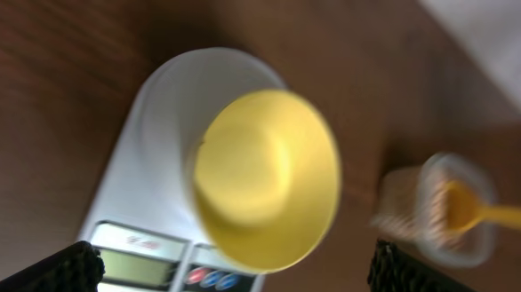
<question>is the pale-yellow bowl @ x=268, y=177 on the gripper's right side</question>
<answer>yes</answer>
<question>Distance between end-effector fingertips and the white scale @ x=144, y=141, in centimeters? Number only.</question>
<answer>13.2</answer>
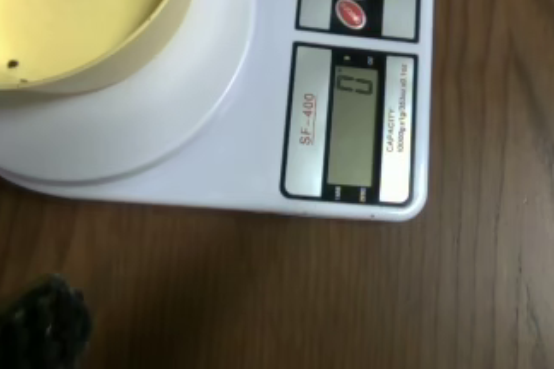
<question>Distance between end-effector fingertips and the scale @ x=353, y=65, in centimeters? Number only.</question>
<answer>16.1</answer>
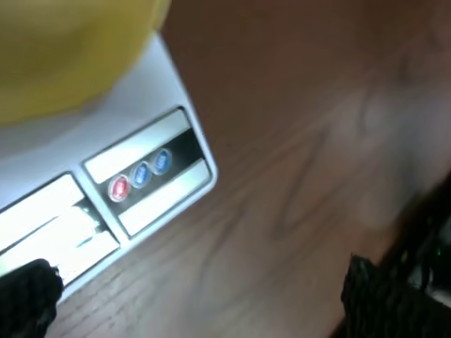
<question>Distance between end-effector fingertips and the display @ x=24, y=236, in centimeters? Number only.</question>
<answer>10.2</answer>
